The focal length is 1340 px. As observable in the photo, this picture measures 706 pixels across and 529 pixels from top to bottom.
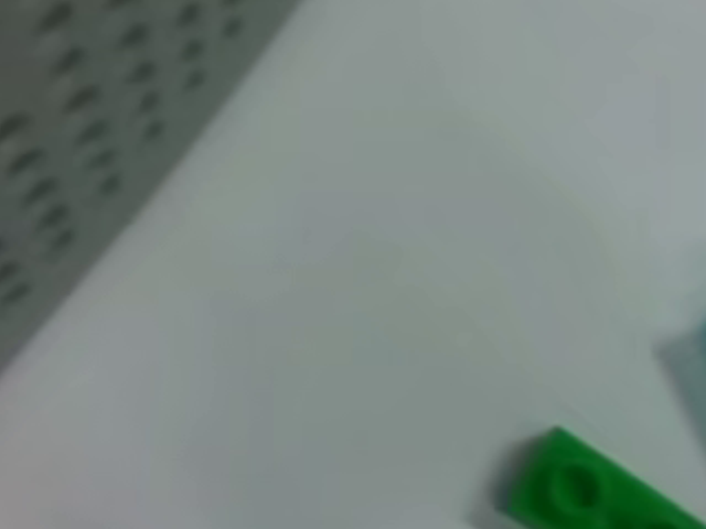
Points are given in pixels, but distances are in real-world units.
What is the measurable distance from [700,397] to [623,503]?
0.094 ft

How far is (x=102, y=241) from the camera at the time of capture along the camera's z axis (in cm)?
21.4

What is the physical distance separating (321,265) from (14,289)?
0.211 ft

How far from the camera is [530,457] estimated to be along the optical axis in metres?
0.231

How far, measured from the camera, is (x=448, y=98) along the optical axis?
0.250 metres

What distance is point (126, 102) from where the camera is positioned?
18.1 cm

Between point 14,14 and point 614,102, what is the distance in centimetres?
14.2

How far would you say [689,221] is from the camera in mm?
247

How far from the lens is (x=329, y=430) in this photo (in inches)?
9.03

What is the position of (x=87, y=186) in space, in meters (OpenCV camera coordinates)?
(-0.037, -0.011, 0.189)

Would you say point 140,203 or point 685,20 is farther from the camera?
point 685,20

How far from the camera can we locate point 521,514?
0.219 meters

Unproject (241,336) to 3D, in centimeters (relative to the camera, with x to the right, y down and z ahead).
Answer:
(-1.9, 1.2, 23.3)

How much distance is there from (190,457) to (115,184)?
5.2cm

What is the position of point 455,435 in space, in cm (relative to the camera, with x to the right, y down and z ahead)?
(1.8, 3.0, 23.1)

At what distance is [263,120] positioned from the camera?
0.245 meters

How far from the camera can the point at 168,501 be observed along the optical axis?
0.223m

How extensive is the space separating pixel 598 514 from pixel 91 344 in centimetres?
9.0

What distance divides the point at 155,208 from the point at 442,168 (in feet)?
0.171
